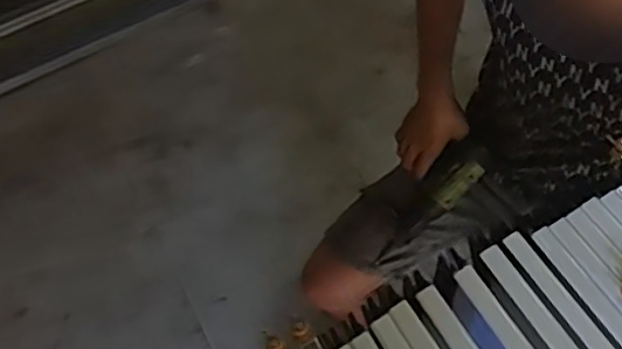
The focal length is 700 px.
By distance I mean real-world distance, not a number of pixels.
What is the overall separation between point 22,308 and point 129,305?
23.3cm

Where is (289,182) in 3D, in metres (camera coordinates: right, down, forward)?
(-0.051, 0.019, 1.831)

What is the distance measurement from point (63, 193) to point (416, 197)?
3.701 ft

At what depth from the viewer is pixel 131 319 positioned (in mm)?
1735

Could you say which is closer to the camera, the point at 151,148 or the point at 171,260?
the point at 171,260

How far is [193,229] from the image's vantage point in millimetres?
1765

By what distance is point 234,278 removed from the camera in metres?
1.70

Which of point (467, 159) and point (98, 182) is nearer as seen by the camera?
point (467, 159)

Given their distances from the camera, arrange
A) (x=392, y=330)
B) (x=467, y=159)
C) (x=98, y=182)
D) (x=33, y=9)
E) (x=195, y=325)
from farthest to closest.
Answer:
(x=33, y=9), (x=98, y=182), (x=195, y=325), (x=467, y=159), (x=392, y=330)

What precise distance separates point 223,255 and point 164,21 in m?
0.89

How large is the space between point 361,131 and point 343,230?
797 millimetres

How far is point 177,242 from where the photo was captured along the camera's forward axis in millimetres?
1769

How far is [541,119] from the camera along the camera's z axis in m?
0.88

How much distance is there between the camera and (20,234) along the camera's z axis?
1.86 meters

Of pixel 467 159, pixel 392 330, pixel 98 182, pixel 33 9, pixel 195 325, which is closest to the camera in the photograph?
pixel 392 330

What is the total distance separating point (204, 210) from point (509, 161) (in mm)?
897

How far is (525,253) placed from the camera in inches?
21.48

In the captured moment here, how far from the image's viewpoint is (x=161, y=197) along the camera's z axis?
1.86m

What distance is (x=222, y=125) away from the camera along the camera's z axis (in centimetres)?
194.4

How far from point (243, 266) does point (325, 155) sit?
0.43 metres

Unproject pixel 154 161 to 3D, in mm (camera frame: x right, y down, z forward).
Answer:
(-406, -38, 1948)

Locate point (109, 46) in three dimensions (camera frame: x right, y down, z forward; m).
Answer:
(-0.591, -0.386, 2.174)
